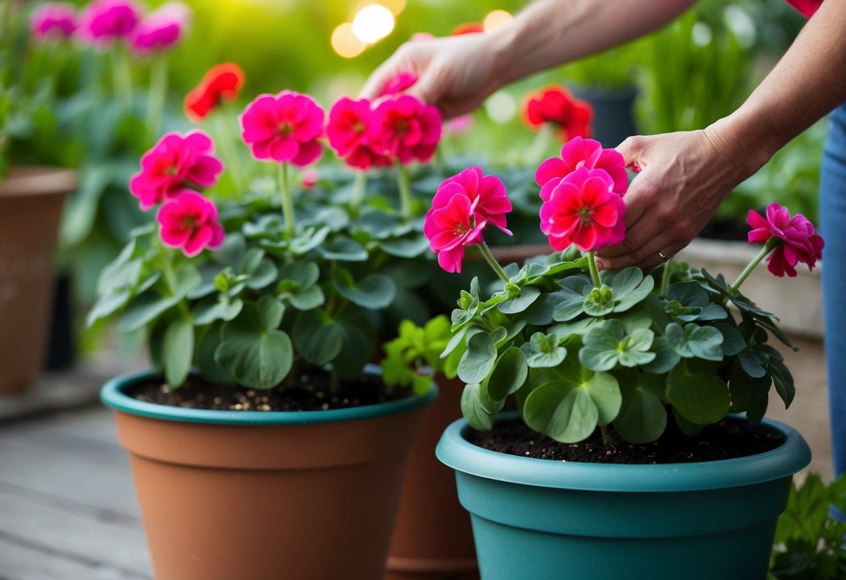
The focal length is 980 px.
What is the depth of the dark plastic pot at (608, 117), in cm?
282.2
